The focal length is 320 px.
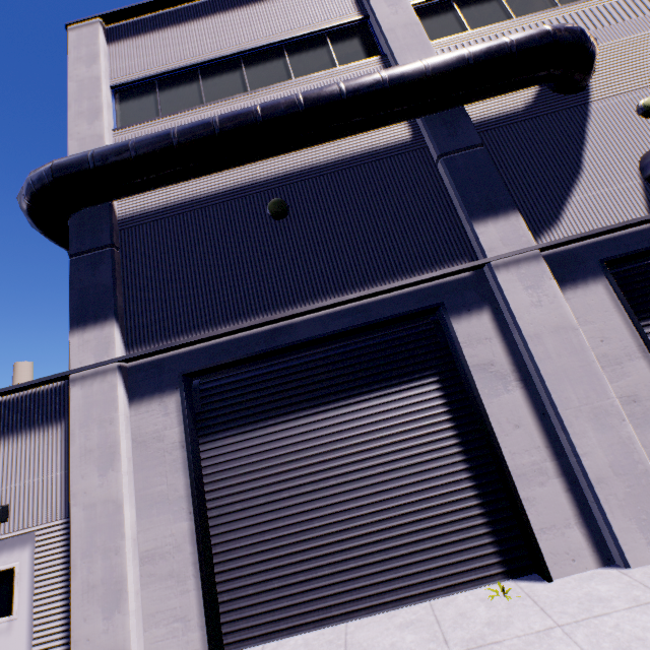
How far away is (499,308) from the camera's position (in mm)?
5895

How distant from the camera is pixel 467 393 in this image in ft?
18.9

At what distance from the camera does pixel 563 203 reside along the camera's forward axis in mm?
6395

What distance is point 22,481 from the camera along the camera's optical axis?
5.73m

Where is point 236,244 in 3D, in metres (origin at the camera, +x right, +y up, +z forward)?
(-1.85, 1.68, 6.77)

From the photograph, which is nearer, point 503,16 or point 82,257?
point 82,257

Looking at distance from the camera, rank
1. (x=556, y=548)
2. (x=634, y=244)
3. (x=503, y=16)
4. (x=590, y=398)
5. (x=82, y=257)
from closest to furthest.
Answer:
1. (x=556, y=548)
2. (x=590, y=398)
3. (x=634, y=244)
4. (x=82, y=257)
5. (x=503, y=16)

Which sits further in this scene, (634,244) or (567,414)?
(634,244)

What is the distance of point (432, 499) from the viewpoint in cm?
536

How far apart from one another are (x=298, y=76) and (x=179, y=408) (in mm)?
8347

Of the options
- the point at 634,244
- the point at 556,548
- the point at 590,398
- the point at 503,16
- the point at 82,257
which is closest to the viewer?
the point at 556,548

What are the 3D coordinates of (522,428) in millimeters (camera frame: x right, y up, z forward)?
(3212, -1676, 5285)

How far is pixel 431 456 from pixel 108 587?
17.8 ft

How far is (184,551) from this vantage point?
5.19 m

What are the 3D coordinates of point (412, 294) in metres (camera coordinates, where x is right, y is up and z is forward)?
(1.65, 0.58, 6.12)

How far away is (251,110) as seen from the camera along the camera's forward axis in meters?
6.27

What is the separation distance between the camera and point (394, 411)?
19.0 ft

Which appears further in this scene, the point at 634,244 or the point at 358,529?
the point at 634,244

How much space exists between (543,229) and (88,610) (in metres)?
10.0

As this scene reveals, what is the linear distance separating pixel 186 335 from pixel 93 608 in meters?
4.36

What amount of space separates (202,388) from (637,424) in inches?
291

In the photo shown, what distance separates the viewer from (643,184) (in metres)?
6.37

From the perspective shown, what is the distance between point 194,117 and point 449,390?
8.52 metres
